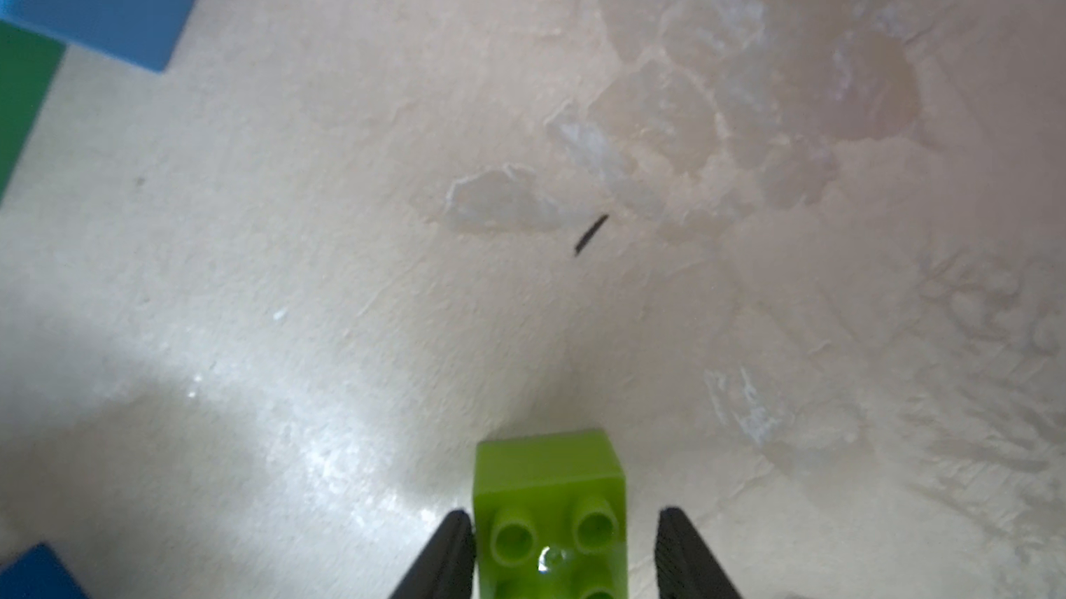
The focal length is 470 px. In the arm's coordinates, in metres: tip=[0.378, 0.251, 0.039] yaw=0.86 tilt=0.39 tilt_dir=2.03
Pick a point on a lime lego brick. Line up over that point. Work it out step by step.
Lime lego brick: at (549, 535)
Spot straight below the gripper: (568, 543)
Offset right in the picture: about -0.004 m
Offset up in the picture: about 0.003 m
Picture right, in the arm's axes = (cos(yaw), sin(yaw)) = (cos(0.86), sin(0.86)) = (0.652, 0.758)
Picture up, in the arm's axes = (-sin(yaw), cos(yaw)) = (-0.758, 0.652)
Move = offset right * picture right + offset up * picture up = -0.004 * (0.652, 0.758) + 0.003 * (-0.758, 0.652) = (-0.005, -0.001) m
New position = tip + move = (0.378, 0.251) + (-0.005, -0.001) = (0.373, 0.250) m
Length of the move = sqrt((-0.005)^2 + (-0.001)^2) = 0.005 m
Lined up to begin with (within 0.02 m)? 0.005 < 0.02, so yes
